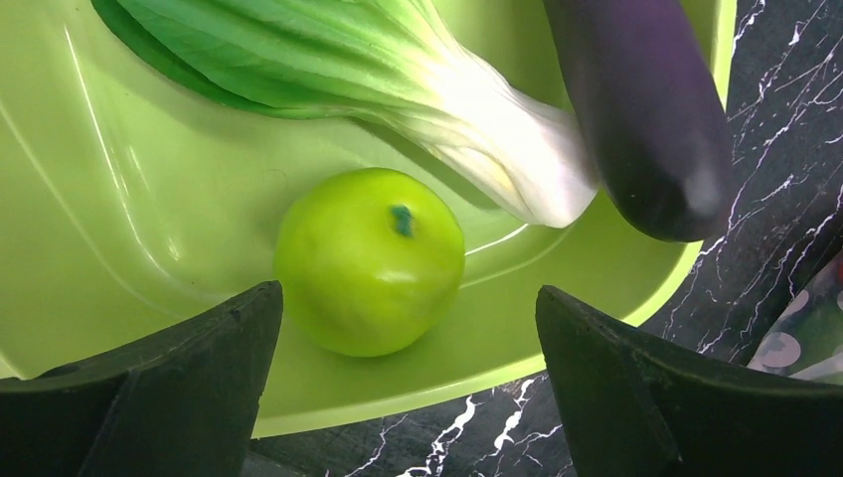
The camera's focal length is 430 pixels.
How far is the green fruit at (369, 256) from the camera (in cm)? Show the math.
Physical size: about 7.4 cm
Endpoints: (350, 171), (391, 352)
Size in the image = sqrt((391 - 350)^2 + (352 - 171)^2) = 186 px
Depth = focal length * physical size / size in the image = 430 * 7.4 / 186 = 17.1 cm
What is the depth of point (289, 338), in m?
0.197
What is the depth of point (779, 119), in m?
0.270
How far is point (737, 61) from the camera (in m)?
0.254
